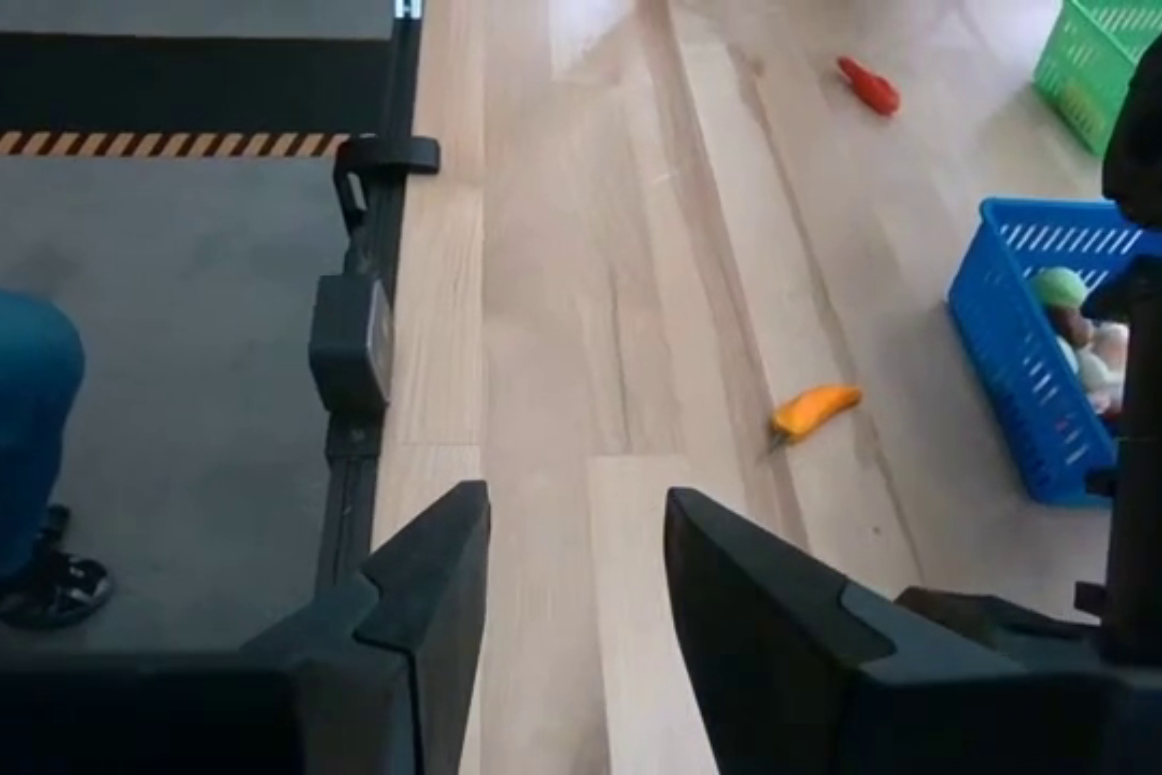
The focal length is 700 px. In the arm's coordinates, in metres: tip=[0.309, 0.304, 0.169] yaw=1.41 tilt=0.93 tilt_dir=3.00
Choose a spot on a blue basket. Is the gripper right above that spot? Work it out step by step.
Blue basket: at (1038, 235)
Where the gripper would land: (558, 704)
Offset right in the image ~ 0.249 m
Offset up in the image ~ 0.215 m
Image right, in the arm's axes = (cos(yaw), sin(yaw)) = (cos(1.41), sin(1.41)) = (0.160, 0.987)
Image up, in the arm's axes = (-sin(yaw), cos(yaw)) = (-0.987, 0.160)
Move = offset right * image right + offset up * image up = 0.249 * (0.160, 0.987) + 0.215 * (-0.987, 0.160) = (-0.172, 0.280) m
Target = tip + move = (0.309, 0.304) + (-0.172, 0.280) = (0.137, 0.584) m
Distance to move = sqrt((-0.172)**2 + 0.280**2) = 0.329 m
Lined up (within 0.02 m)? 0.329 >= 0.02, so no
